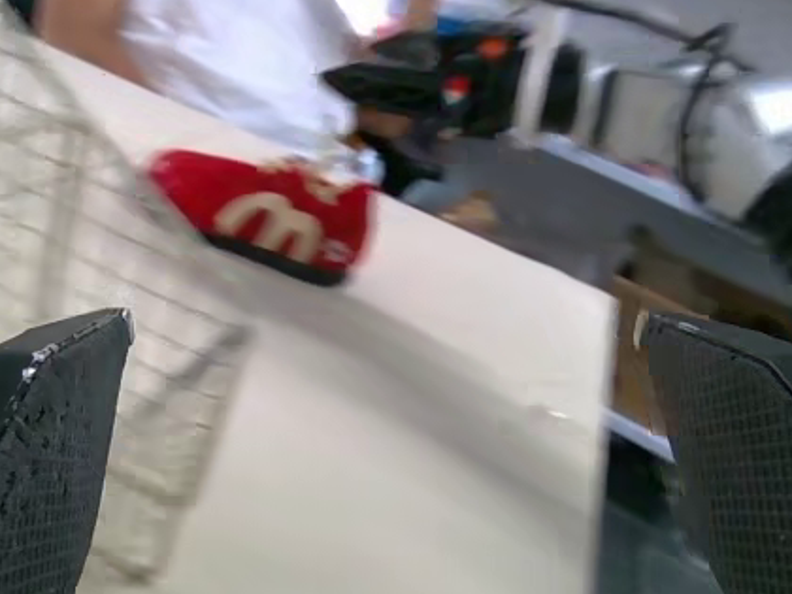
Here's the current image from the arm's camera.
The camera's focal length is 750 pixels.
Question: Which side of the photo is the shoe on, right or left?
Answer: left

Question: Does hugging the left side of the frame give less or more clearance from the shoe than hugging the right side?
Answer: less

